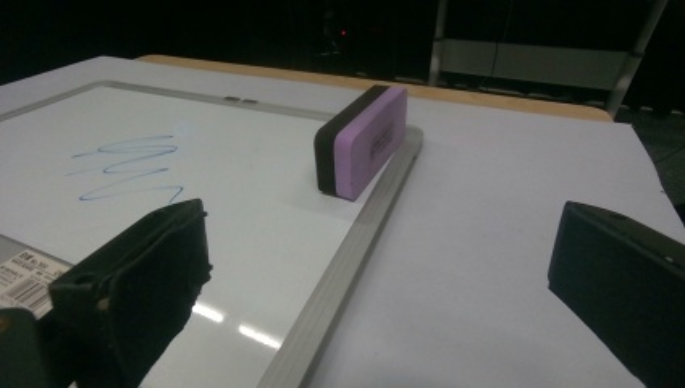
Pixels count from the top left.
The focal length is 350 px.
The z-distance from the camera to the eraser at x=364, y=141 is 0.24 m.
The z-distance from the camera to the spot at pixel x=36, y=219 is 0.25 m.
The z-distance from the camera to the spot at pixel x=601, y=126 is 0.36 m.
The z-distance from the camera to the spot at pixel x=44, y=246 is 0.23 m.
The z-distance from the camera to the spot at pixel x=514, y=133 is 0.35 m.
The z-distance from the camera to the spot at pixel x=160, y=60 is 0.67 m.
